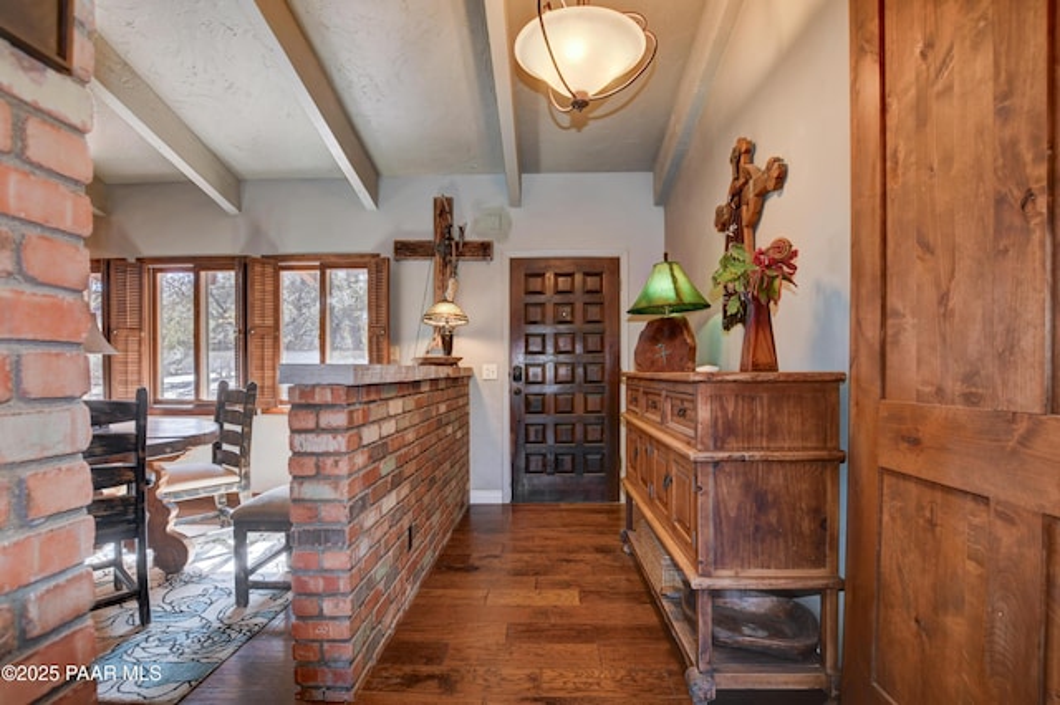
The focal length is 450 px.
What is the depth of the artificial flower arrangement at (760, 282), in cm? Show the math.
Edges: (731, 244), (731, 329)
Physical span ≈ 28.2 cm
Apparent span = 329 - 244 = 85 px
Depth = focal length · physical span / apparent span = 450 · 28.2 / 85 = 149.3 cm
